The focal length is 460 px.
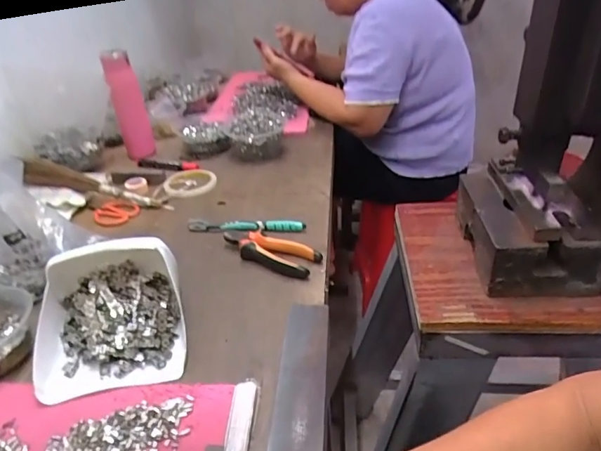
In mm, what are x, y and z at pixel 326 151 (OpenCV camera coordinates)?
(57, -161, 995)

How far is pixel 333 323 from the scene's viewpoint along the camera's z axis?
5.026 feet

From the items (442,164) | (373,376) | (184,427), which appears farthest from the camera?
(442,164)

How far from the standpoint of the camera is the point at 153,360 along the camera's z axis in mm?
495

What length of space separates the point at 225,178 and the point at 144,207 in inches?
6.66

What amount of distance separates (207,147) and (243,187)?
171 millimetres

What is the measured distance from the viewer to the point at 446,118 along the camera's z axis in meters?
1.16

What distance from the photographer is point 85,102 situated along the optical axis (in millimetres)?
895

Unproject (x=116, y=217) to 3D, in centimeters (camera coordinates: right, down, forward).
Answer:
(-31.2, -1.4, 77.7)

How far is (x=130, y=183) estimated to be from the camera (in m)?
0.86

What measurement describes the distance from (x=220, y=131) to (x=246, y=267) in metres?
0.42

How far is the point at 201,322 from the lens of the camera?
20.89 inches

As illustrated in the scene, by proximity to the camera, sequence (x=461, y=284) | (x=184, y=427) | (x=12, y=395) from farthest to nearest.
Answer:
(x=461, y=284)
(x=12, y=395)
(x=184, y=427)

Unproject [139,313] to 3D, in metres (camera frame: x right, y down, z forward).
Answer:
(-0.181, 0.099, 0.514)

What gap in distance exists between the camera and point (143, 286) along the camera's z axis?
54.1 centimetres

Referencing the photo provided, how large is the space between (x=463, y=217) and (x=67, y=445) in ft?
1.97

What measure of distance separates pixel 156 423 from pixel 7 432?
140mm

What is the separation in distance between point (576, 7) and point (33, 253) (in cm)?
67.3

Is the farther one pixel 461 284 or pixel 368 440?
pixel 368 440

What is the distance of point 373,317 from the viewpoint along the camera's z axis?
967 mm

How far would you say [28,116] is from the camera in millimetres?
909

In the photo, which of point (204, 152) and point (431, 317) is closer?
point (431, 317)

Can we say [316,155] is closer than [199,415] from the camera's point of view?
No
